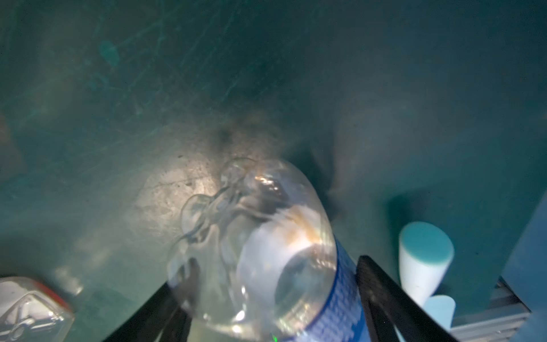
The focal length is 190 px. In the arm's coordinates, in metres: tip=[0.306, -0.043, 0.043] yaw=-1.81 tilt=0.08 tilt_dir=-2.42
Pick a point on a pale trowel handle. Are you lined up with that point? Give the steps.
Pale trowel handle: pixel (423, 254)
Going straight down, the gripper lands at: (269, 216)
Offset right in the picture ≈ 0.087 m
Offset up in the picture ≈ -0.009 m
Picture right, in the arm's axes = (cos(yaw), sin(yaw)) = (cos(-1.81), sin(-1.81)) = (-0.237, -0.972)
Picture up, in the arm's axes = (-sin(yaw), cos(yaw)) = (0.972, -0.237)
Move = offset right * picture right + offset up * picture up = 0.087 * (-0.237, -0.972) + (-0.009) * (0.972, -0.237) = (-0.029, -0.082) m
Target = tip + move = (0.306, -0.043) + (-0.029, -0.082) = (0.277, -0.125) m
Distance to move = sqrt((-0.029)^2 + (-0.082)^2) = 0.087 m
Lined up (within 0.02 m)? 0.087 >= 0.02, so no
